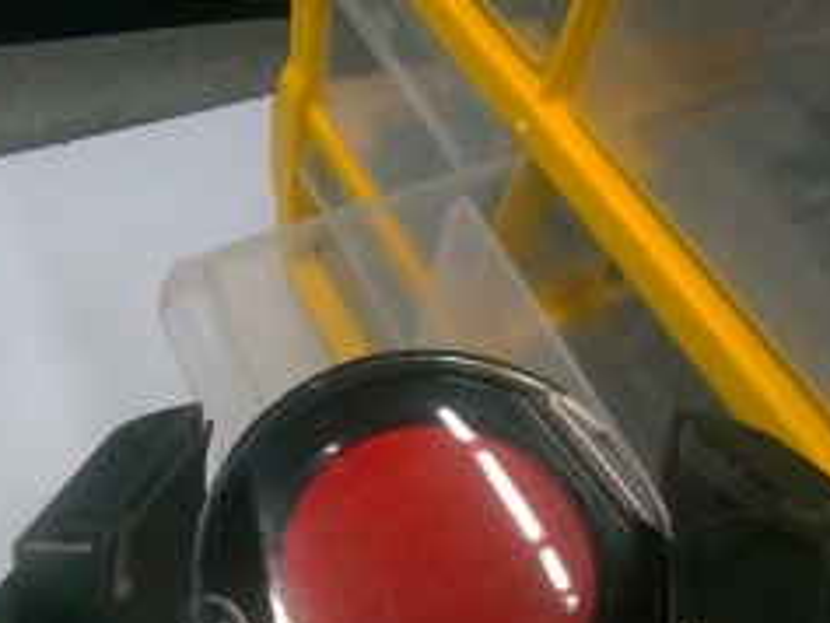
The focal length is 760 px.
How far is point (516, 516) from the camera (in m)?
0.082
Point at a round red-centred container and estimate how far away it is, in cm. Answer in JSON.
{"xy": [436, 614], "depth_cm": 7.7}
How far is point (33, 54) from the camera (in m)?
1.250
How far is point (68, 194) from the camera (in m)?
0.433
